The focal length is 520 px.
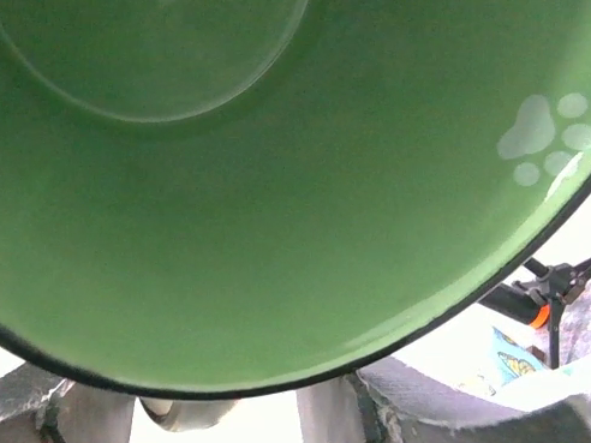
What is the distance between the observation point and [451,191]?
9.8 cm

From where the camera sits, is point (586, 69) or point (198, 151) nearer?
point (586, 69)

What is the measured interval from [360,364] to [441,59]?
60 millimetres

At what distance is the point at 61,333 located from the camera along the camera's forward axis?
0.235ft

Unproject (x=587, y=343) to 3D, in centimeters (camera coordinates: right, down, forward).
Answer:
(28.0, 12.0, 54.0)

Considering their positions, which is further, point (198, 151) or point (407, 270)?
point (198, 151)

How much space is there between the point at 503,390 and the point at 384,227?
387 millimetres

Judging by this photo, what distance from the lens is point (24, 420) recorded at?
5.6 centimetres

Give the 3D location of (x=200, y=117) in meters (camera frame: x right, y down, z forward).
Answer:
(-0.025, -0.027, 0.135)

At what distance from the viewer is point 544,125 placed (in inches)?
3.57

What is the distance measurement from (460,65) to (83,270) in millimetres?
78

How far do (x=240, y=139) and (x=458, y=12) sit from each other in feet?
0.177

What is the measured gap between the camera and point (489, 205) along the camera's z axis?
0.306ft

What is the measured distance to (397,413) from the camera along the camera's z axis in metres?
0.066

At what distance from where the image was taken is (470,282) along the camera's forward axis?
0.089 metres

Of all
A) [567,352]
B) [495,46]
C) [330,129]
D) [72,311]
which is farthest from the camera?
[567,352]

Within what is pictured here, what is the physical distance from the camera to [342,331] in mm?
87

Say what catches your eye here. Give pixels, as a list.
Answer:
- mug (230, 135)
- handle (190, 414)
